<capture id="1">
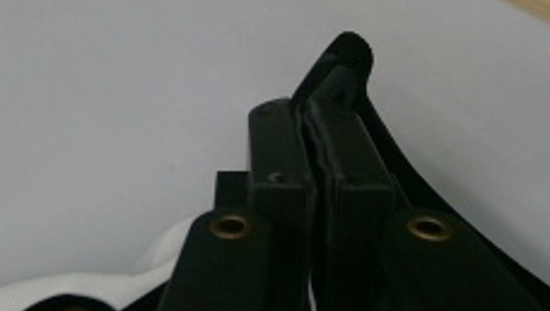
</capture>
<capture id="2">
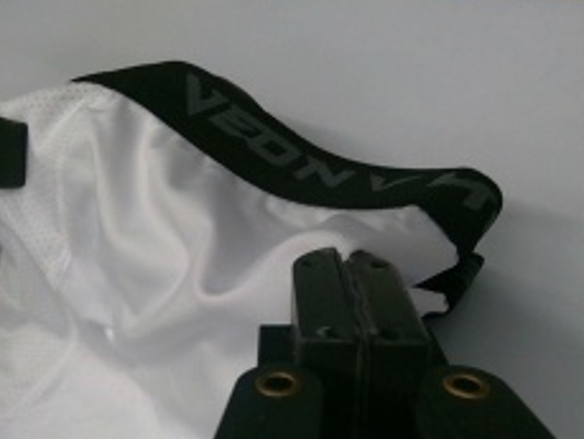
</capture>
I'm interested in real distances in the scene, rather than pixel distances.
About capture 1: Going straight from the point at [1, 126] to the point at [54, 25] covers 5.5 cm.
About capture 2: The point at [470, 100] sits 22.5 cm from the camera.
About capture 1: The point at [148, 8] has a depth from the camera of 22.3 cm.
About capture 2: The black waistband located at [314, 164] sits 17.8 cm from the camera.
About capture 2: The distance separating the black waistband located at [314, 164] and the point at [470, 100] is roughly 8.5 cm.
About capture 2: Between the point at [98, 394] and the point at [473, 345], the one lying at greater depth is the point at [98, 394].
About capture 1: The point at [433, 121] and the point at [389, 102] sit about 1.6 cm from each other.
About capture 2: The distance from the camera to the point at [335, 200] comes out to 15.8 cm.
